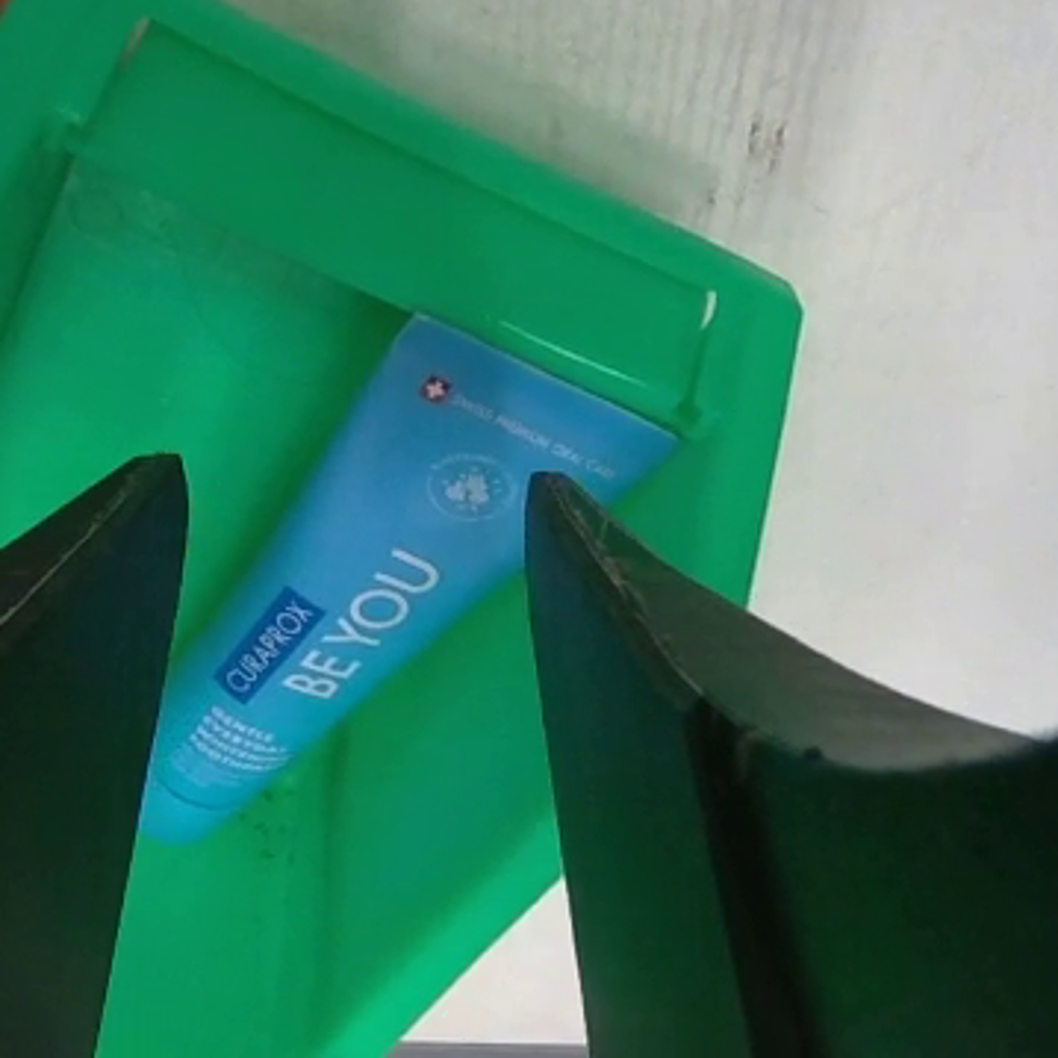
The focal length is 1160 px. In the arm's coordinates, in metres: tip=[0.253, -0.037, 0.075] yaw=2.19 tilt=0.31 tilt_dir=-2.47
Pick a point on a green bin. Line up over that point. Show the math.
Green bin: at (83, 334)
Going straight down, the gripper lands at: (359, 398)
Gap right in the image ≈ -0.053 m
Gap up in the image ≈ -0.015 m (measured in the arm's xy plane; from this camera angle, the point appears above the landing spot)
Image right, in the arm's axes = (cos(yaw), sin(yaw)) = (cos(2.19), sin(2.19)) = (-0.580, 0.814)
Image up, in the arm's axes = (-sin(yaw), cos(yaw)) = (-0.814, -0.580)
Move = gap right · image right + gap up · image up = -0.053 · (-0.580, 0.814) + (-0.015) · (-0.814, -0.580) = (0.043, -0.034) m
Target = tip + move = (0.253, -0.037) + (0.043, -0.034) = (0.296, -0.071) m
Length of the move = √(0.043² + (-0.034)²) = 0.055 m
Lined up already (within 0.02 m)? 0.055 ≥ 0.02, so no
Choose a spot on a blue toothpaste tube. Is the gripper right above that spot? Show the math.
Blue toothpaste tube: at (405, 529)
Going straight down, the gripper lands at: (359, 398)
Gap right in the image ≈ 0.006 m
Gap up in the image ≈ -0.024 m
Image right, in the arm's axes = (cos(yaw), sin(yaw)) = (cos(2.19), sin(2.19)) = (-0.580, 0.814)
Image up, in the arm's axes = (-sin(yaw), cos(yaw)) = (-0.814, -0.580)
Move = gap right · image right + gap up · image up = 0.006 · (-0.580, 0.814) + (-0.024) · (-0.814, -0.580) = (0.016, 0.019) m
Target = tip + move = (0.253, -0.037) + (0.016, 0.019) = (0.269, -0.018) m
Length of the move = √(0.016² + 0.019²) = 0.025 m
Lined up (within 0.02 m)? 0.025 ≥ 0.02, so no
